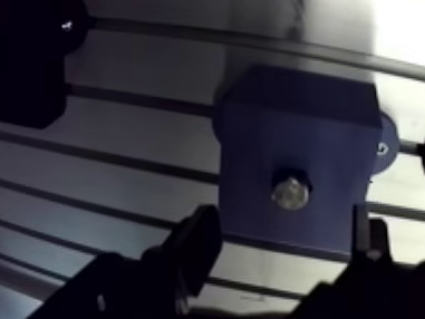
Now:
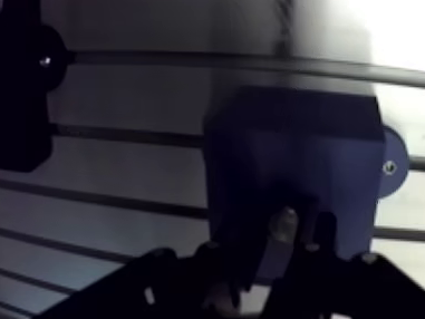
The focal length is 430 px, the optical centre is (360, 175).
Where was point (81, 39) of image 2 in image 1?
[104, 7]
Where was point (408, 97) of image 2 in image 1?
[404, 87]
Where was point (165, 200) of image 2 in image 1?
[171, 162]
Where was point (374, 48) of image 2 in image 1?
[377, 40]
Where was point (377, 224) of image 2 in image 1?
[367, 200]
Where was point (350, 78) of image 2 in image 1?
[354, 66]
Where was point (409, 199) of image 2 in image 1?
[396, 178]
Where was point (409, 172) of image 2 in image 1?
[398, 154]
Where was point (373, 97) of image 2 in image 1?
[372, 84]
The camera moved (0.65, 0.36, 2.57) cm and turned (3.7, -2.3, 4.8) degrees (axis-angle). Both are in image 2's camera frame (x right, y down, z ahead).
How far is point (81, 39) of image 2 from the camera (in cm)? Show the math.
In image 1: (104, 7)
Lens distortion: too large to triangulate
Depth by eye ~ 21.0 cm
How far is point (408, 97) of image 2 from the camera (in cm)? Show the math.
In image 1: (404, 87)
Lens distortion: small
Corrected for the turn = (404, 87) rotated by (-3.7, 2.3, -4.8) degrees = (415, 111)
Disparity in y = 111 - 97 = 14 px
Pixels from centre = 111 - 175 = -64 px
Depth = (focal length * move down - pixels from centre * move ahead) / disparity = (430 * 0.36 - (-64) * 2.57) / 14 = (154.8 - (-164.48)) / 14 = 319.28 / 14 = 22.8 cm
